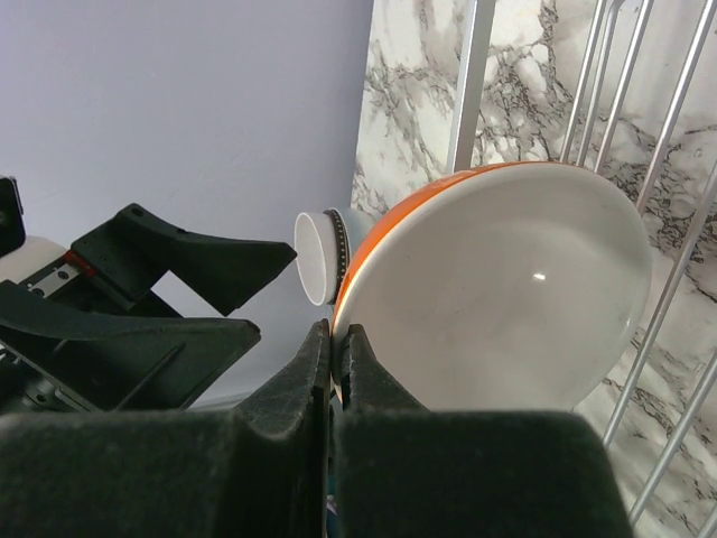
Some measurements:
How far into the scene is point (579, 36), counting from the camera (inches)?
9.7 in, roughly.
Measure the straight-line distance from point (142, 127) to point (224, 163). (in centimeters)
Straight line: 10.9 cm.
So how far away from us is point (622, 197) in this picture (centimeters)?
13.4 cm or so.
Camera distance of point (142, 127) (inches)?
That's 21.6 in.
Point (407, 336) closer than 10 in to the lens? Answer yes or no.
Yes
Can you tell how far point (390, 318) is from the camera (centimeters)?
16.6 cm from the camera.
